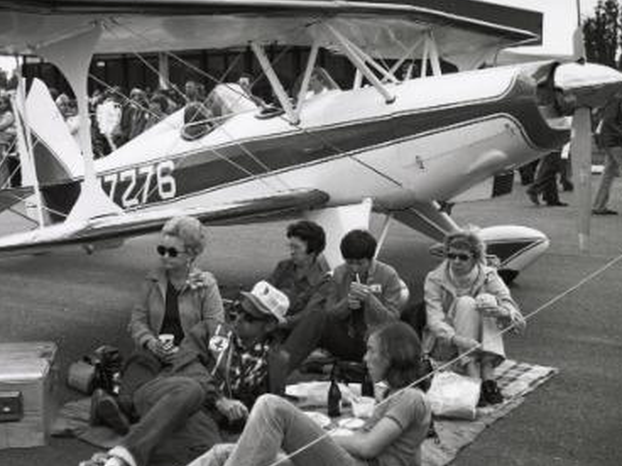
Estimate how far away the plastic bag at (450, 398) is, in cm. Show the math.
Edge pixels: (426, 395), (480, 395)
True size ≈ 29.2 cm
Size in the image = 480 - 426 = 54 px
Focal length ≈ 850 px
Distance = focal length * true size / size in the image = 850 * 29.2 / 54 = 459.6 cm
